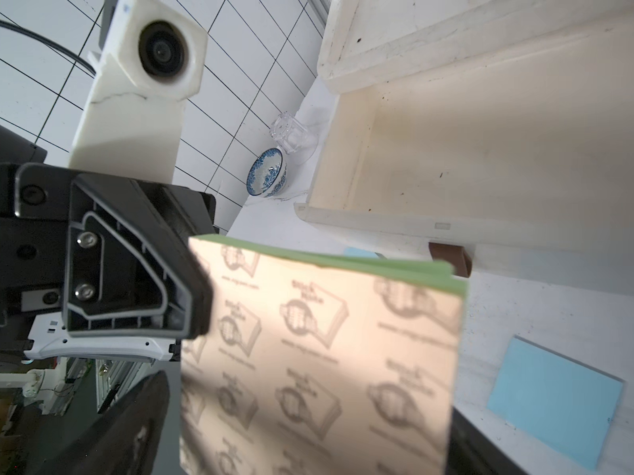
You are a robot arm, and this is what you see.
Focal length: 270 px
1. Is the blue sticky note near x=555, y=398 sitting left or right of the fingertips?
Right
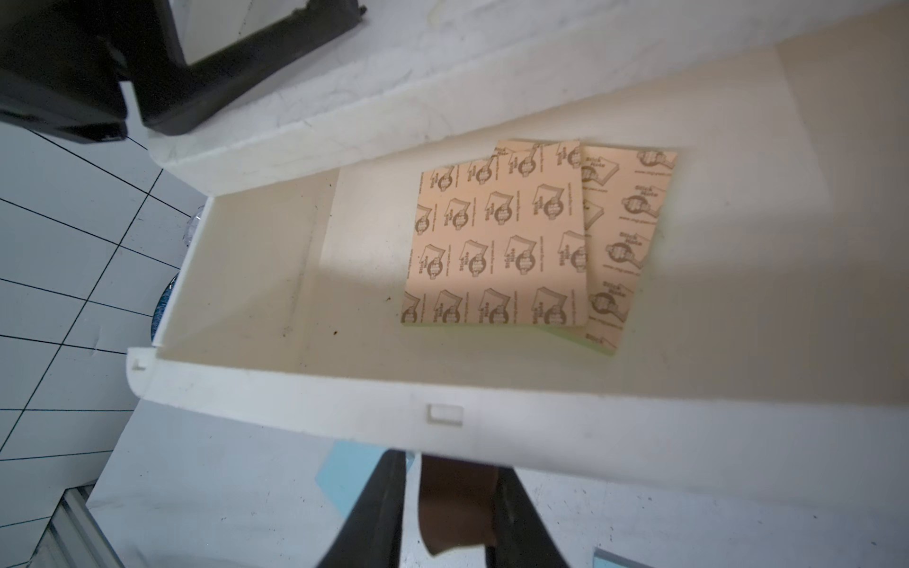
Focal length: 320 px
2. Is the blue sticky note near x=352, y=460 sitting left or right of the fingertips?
Left
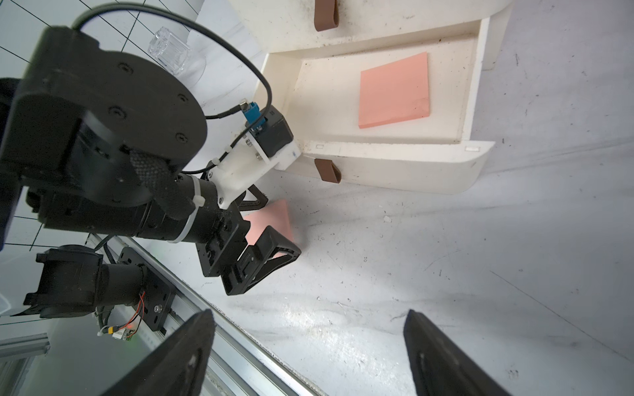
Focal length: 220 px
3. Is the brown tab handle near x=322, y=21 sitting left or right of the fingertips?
Right
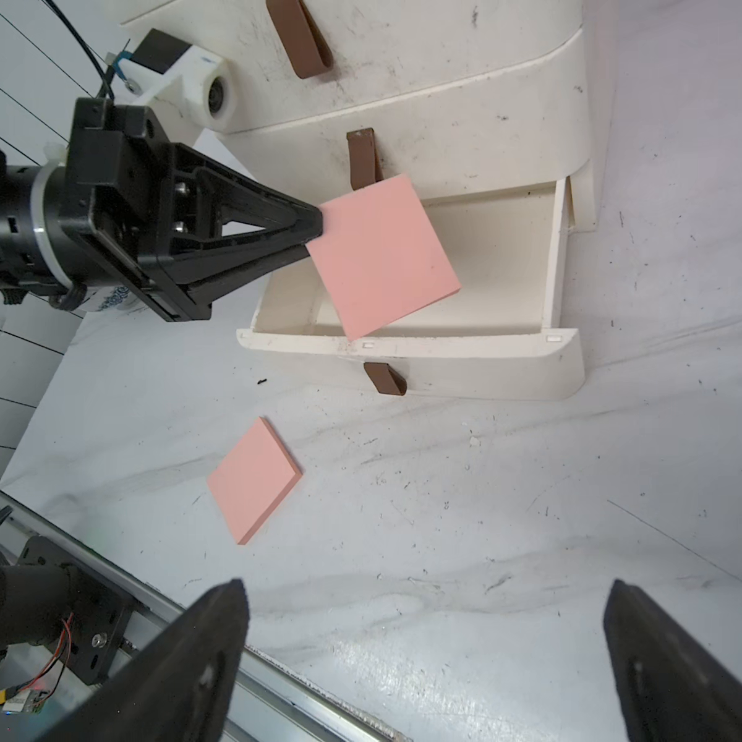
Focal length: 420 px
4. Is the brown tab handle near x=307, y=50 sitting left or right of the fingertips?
Left
